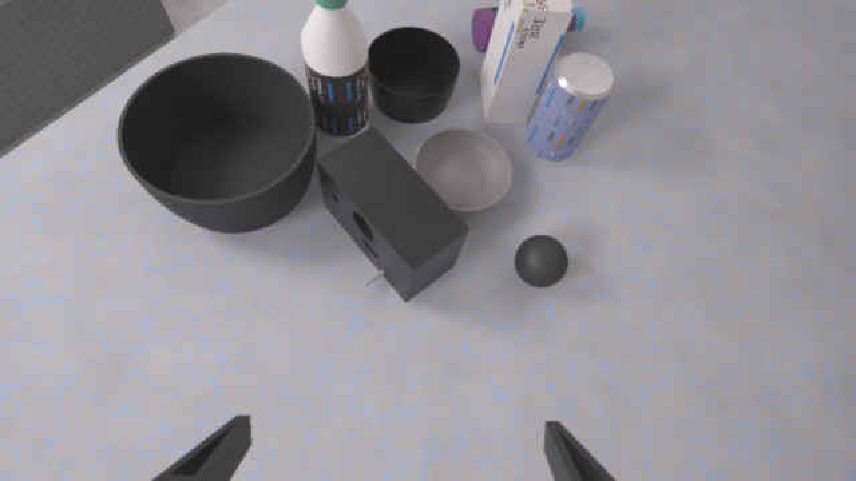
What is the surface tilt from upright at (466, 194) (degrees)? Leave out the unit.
89
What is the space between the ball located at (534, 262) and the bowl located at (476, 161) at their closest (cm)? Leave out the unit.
5.3
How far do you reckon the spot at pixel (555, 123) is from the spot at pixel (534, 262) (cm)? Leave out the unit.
16.9
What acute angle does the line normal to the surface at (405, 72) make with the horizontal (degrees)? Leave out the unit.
90
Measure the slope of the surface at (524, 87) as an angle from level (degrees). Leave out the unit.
90
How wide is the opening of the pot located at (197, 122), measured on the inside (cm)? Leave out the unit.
17.7
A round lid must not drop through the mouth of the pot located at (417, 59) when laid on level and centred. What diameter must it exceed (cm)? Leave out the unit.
11.1
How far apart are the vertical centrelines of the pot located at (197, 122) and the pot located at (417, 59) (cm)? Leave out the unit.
23.8
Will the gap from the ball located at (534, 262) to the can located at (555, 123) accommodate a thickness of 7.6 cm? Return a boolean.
True
